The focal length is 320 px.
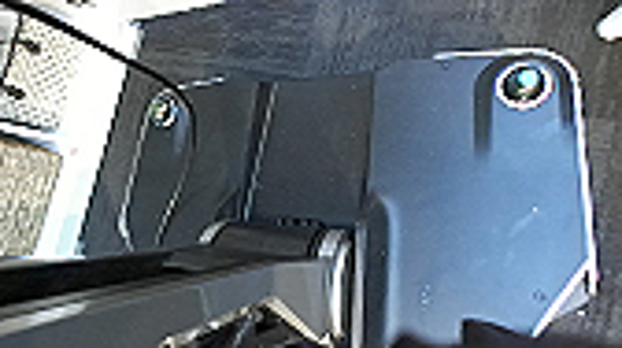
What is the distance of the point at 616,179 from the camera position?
507mm

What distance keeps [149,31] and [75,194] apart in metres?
0.52

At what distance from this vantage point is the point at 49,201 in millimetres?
874

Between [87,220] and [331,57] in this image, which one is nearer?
[331,57]

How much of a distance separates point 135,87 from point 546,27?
0.98 m

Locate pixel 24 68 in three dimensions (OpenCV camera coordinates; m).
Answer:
(-0.707, -0.276, 0.815)

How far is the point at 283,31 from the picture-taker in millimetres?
744

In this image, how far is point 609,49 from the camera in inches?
20.28

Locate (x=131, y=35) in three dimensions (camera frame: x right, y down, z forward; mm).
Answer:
(-511, -424, 962)

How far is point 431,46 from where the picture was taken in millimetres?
619

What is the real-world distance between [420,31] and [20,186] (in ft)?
3.32

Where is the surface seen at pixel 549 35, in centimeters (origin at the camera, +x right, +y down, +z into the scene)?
(42.9, -24.6, 55.5)

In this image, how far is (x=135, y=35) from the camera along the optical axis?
966 millimetres

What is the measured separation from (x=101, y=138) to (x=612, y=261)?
1.18 metres

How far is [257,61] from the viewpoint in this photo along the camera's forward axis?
2.502 feet

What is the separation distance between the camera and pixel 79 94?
90.8 centimetres

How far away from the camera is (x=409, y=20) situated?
63.8 centimetres

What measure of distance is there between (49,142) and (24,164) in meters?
0.09

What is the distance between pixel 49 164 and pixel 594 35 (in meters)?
1.22
